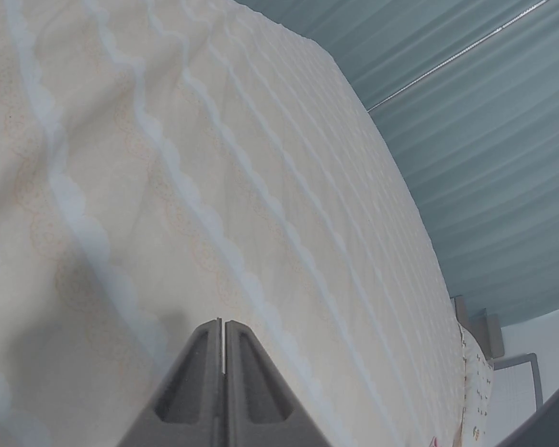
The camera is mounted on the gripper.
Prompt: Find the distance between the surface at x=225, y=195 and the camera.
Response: Approximately 0.185 m.

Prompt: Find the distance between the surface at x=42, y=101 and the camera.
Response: Approximately 0.087 m.

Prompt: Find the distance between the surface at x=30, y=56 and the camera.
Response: Approximately 0.081 m.

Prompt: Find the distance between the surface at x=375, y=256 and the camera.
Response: Approximately 0.404 m.

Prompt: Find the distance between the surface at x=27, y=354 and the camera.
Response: Approximately 0.063 m.

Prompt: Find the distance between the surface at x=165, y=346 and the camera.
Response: Approximately 0.115 m.

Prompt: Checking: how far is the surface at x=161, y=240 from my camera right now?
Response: 0.132 m, roughly.

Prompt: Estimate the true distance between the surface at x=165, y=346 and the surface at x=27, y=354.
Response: About 0.068 m apart.

